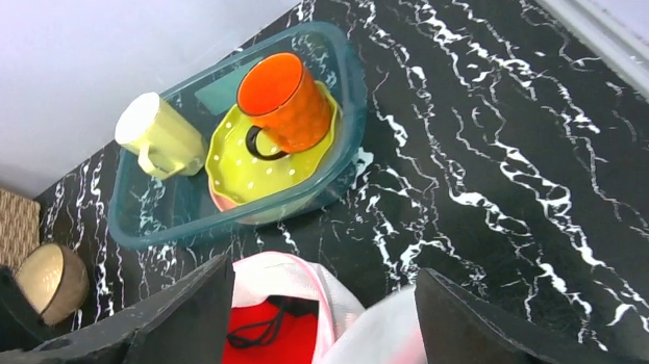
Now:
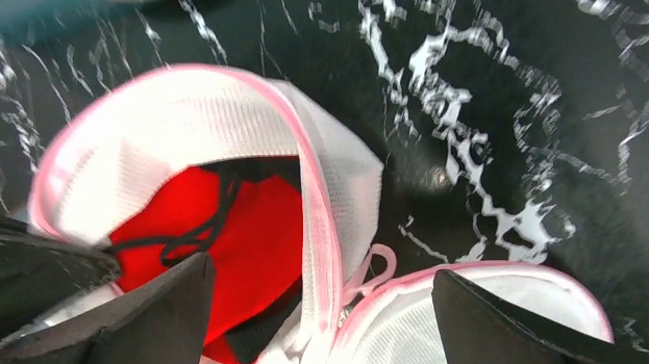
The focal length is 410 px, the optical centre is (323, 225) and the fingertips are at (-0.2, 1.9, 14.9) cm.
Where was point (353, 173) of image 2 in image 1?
[349, 313]
